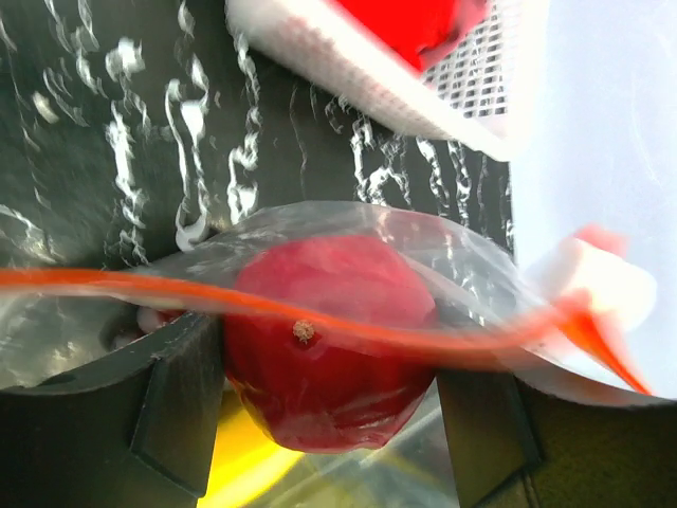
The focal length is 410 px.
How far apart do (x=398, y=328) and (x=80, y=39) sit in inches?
9.12

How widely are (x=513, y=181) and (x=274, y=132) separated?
376 millimetres

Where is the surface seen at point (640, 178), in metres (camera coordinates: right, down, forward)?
(0.358, -0.095, 0.486)

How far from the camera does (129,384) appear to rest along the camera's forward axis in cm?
7.4

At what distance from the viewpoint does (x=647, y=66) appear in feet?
1.515

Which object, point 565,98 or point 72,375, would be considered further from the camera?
point 565,98

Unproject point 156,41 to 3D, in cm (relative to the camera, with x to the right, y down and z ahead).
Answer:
(-11.0, -12.9, 24.5)

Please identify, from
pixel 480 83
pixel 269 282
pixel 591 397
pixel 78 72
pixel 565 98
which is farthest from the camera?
pixel 565 98

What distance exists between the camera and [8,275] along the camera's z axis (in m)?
0.201

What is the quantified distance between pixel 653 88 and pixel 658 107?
2.2cm

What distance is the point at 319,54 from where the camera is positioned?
0.844 feet

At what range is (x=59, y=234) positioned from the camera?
8.46 inches

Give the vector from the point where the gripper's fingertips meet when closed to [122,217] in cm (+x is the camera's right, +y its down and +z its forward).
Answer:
(-12.3, -4.2, 8.6)

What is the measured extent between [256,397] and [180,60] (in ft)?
0.732

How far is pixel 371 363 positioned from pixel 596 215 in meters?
0.530

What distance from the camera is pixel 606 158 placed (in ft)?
1.661

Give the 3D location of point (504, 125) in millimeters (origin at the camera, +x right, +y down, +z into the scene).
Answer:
(136, -110, 339)

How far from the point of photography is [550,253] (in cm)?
56.9

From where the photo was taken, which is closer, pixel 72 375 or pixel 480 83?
pixel 72 375

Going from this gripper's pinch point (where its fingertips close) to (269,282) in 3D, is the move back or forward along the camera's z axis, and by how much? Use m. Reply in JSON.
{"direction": "back", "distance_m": 0.020}

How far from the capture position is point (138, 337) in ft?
0.786

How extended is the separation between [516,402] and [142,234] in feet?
0.744

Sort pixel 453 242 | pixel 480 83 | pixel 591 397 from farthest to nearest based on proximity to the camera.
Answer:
1. pixel 453 242
2. pixel 480 83
3. pixel 591 397

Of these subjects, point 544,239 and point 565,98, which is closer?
point 565,98

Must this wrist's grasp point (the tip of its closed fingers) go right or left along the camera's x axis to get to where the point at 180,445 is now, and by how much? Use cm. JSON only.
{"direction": "left", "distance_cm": 3.6}

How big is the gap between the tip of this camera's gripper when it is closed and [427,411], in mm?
340

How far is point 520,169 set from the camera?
0.561 metres
